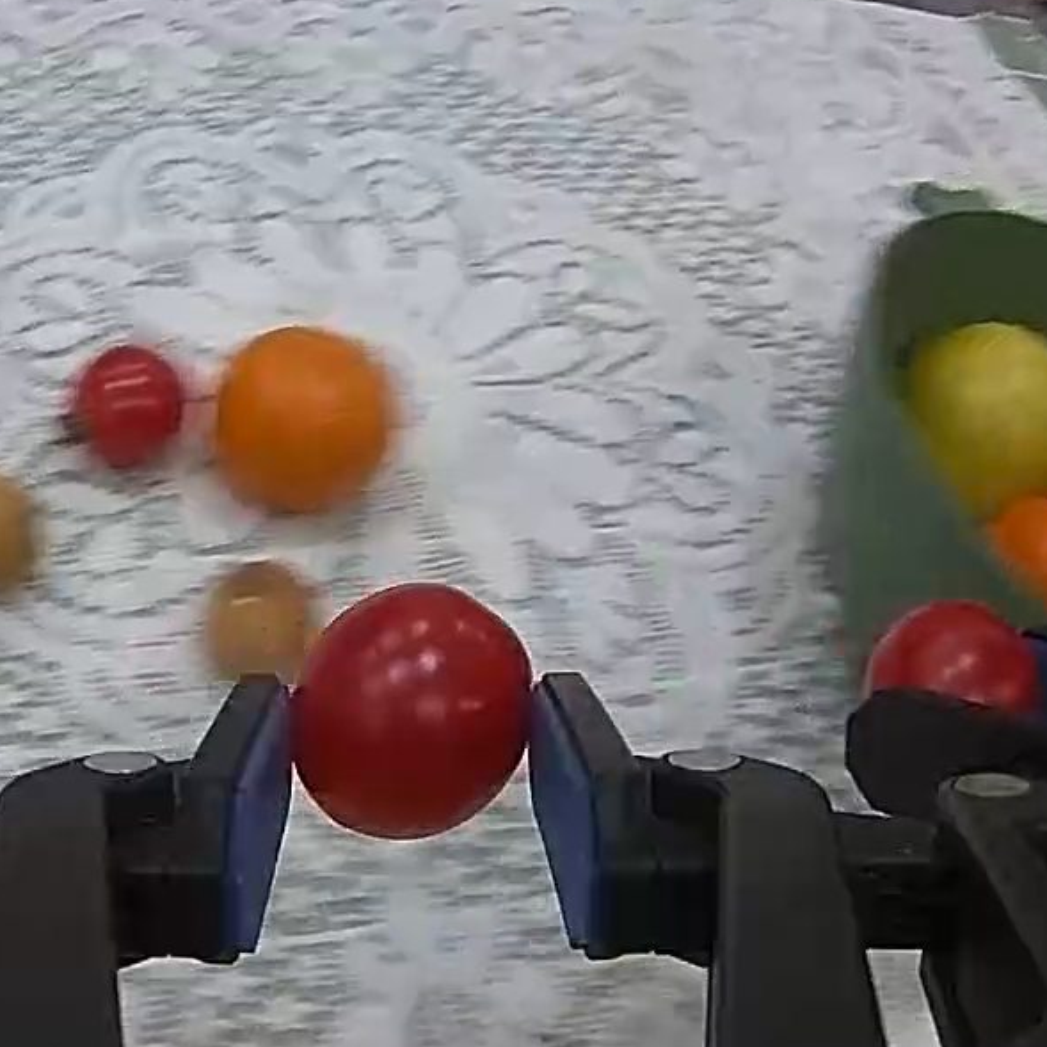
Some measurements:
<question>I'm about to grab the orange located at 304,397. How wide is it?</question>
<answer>~4.3cm</answer>
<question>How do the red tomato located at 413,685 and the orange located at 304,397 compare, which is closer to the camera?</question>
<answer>the red tomato</answer>
